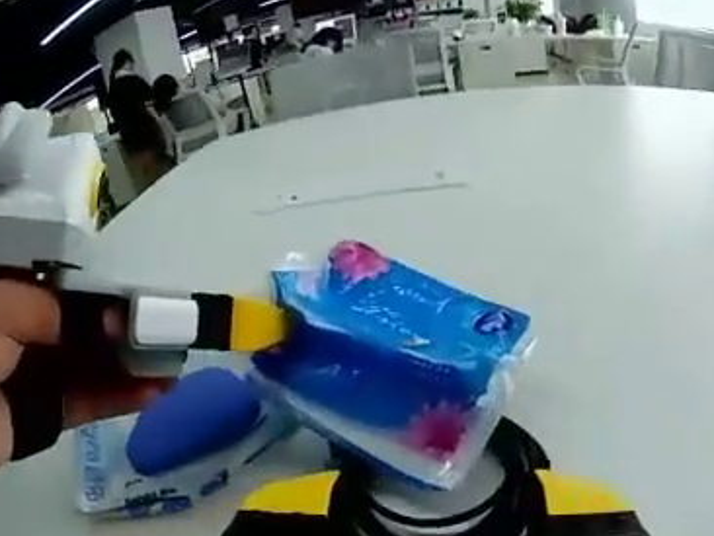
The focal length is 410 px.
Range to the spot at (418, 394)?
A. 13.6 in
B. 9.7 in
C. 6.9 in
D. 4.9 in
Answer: C. 6.9 in
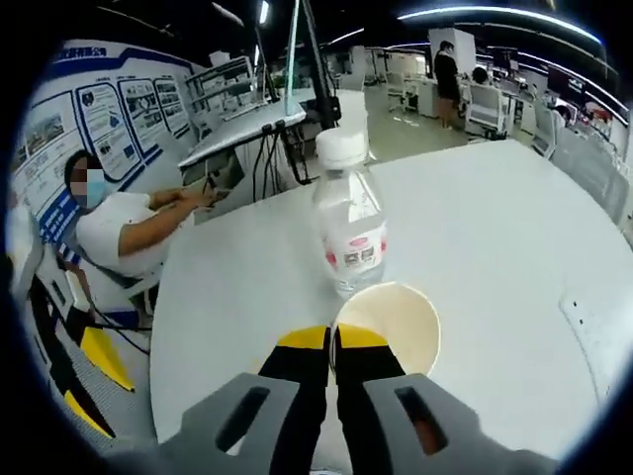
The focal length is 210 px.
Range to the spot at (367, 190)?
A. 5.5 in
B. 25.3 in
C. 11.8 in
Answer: A. 5.5 in
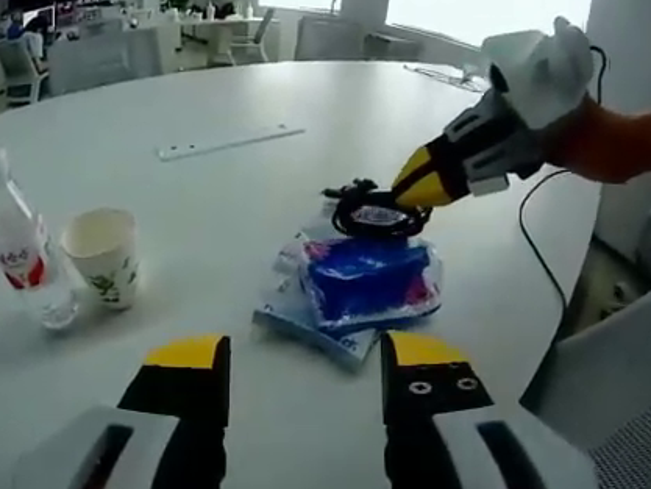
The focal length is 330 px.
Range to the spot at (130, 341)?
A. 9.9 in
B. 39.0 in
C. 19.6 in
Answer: A. 9.9 in
